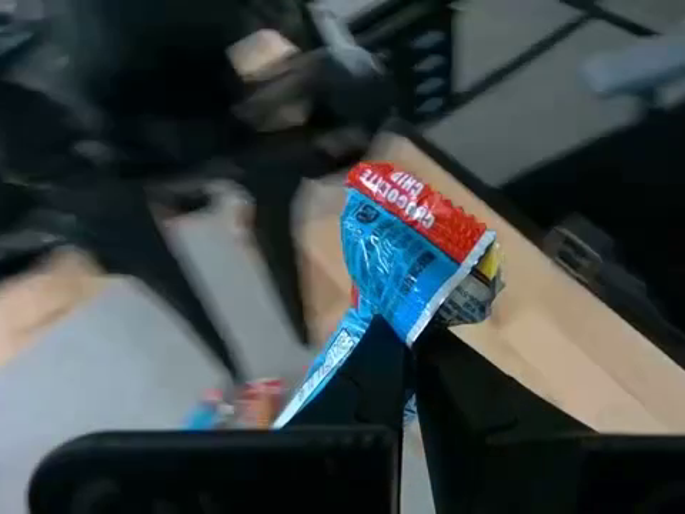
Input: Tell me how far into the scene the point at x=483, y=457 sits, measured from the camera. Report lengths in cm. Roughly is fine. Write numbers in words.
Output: Six centimetres.
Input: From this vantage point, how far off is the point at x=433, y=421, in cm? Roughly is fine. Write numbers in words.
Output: Eight centimetres.
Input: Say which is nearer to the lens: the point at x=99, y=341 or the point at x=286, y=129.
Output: The point at x=286, y=129.
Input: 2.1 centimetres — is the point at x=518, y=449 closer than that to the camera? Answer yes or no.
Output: No.
